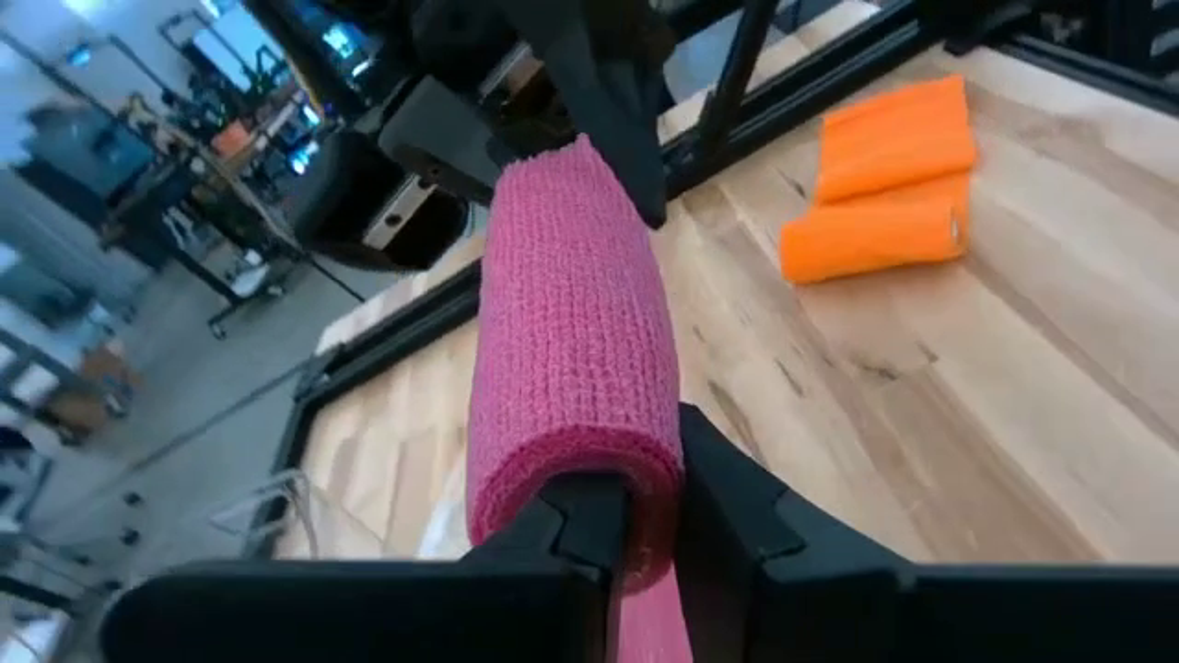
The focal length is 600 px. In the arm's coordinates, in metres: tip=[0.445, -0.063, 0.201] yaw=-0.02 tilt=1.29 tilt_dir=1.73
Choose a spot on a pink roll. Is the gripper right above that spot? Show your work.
Pink roll: at (575, 395)
Where the gripper would land: (649, 441)
Error right in the picture ≈ -0.004 m
Error up in the picture ≈ -0.002 m
Picture right, in the arm's axes = (cos(yaw), sin(yaw)) = (cos(-0.02), sin(-0.02)) = (1.000, -0.020)
Picture up, in the arm's axes = (-sin(yaw), cos(yaw)) = (0.020, 1.000)
Move = error right * picture right + error up * picture up = -0.004 * (1.000, -0.020) + (-0.002) * (0.020, 1.000) = (-0.004, -0.002) m
New position = tip + move = (0.445, -0.063) + (-0.004, -0.002) = (0.441, -0.065) m
Length of the move = sqrt((-0.004)^2 + (-0.002)^2) = 0.004 m
Lined up (within 0.02 m)? 0.004 < 0.02, so yes
